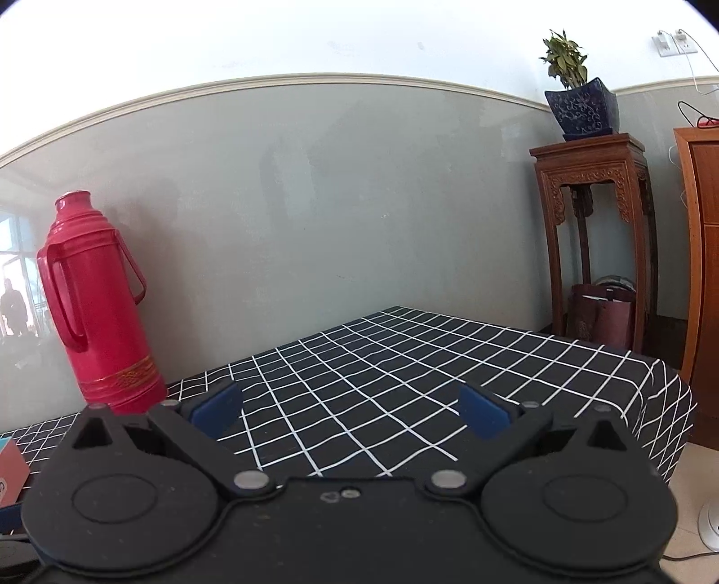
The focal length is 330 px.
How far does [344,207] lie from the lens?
655mm

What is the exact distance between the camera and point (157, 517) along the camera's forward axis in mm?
40

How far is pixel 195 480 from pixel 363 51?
89.3 cm

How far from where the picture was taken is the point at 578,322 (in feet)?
2.52

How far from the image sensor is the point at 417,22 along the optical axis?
70.6 centimetres

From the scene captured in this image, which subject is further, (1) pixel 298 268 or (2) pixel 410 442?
(1) pixel 298 268

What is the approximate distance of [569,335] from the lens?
0.81m

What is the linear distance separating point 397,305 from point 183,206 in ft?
1.54

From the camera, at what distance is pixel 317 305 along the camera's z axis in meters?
0.65

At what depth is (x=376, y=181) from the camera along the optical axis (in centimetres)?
67.9

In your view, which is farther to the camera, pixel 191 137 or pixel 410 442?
pixel 191 137

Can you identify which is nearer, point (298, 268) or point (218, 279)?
point (218, 279)

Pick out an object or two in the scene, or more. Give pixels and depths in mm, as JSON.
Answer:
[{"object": "wooden stand", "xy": [583, 242], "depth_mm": 912}, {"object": "potted plant", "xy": [580, 103], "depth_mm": 599}]

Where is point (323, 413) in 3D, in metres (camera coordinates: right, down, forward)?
(-0.030, 0.115, 0.343)

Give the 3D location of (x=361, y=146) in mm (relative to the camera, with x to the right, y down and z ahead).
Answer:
(20, -340, 657)

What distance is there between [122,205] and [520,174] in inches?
40.97

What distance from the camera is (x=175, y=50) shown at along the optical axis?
1.557 ft

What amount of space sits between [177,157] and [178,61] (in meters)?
0.24
